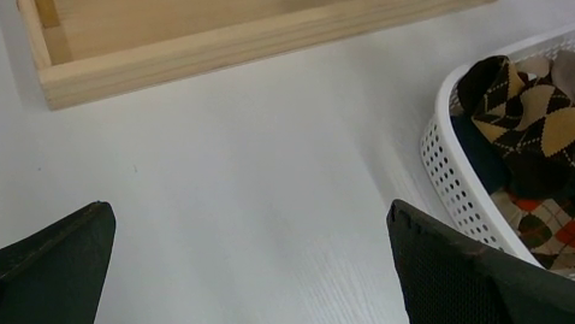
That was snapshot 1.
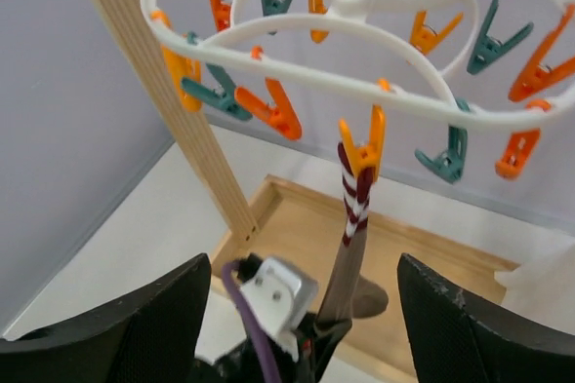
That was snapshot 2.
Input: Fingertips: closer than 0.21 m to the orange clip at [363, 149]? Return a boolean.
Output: True
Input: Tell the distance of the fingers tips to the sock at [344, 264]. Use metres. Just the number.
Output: 0.176
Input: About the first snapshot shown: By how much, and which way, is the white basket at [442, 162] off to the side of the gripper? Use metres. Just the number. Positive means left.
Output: -0.183
